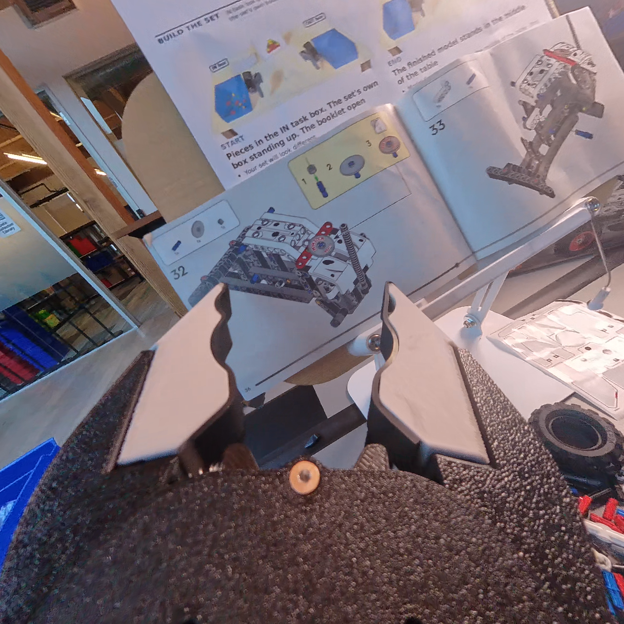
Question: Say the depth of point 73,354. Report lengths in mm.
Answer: about 3717 millimetres

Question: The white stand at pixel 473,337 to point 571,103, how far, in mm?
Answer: about 235 millimetres

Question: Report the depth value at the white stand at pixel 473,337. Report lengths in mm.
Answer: about 335 millimetres

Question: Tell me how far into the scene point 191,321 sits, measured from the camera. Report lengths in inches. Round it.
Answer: about 4 inches

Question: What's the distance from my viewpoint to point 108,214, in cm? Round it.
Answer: about 188 centimetres

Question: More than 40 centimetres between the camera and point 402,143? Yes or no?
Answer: no

